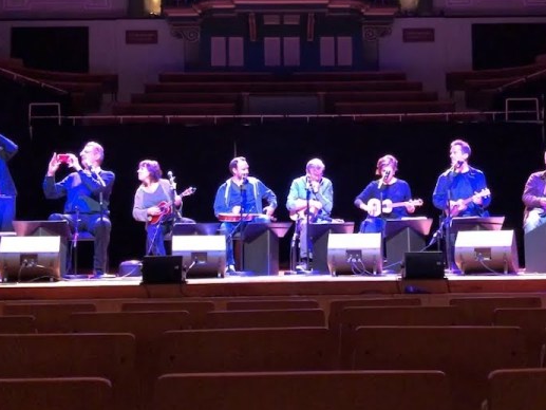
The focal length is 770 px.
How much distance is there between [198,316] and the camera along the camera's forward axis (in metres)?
3.41

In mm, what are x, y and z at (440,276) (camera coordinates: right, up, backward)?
(1169, -496, -5324)

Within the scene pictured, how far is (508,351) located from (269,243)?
4871 mm

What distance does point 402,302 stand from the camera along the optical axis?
381 centimetres

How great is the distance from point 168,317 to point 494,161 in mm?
8178

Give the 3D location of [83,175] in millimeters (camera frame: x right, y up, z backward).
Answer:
(-1719, 265, -7071)

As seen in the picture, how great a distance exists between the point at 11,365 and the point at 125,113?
401 inches

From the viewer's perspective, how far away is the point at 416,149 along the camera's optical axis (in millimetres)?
10621

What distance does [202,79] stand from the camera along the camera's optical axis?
14.0 metres

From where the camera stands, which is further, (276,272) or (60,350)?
(276,272)

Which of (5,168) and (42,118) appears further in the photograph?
(42,118)

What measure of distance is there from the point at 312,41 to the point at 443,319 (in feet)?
39.8

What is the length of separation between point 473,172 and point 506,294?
245 centimetres

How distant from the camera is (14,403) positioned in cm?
165

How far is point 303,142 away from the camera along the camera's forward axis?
425 inches

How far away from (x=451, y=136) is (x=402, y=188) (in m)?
3.11

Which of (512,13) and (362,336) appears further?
(512,13)

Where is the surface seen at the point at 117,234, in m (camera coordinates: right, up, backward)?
(-2.17, -0.41, -10.84)

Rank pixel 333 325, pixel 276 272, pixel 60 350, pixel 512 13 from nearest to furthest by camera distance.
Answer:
pixel 60 350
pixel 333 325
pixel 276 272
pixel 512 13

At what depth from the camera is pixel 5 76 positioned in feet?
34.3

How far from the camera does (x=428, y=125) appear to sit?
34.8 ft

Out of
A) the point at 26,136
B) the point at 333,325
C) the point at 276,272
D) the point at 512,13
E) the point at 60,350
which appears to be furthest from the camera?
the point at 512,13

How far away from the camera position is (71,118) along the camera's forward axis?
10.9 m
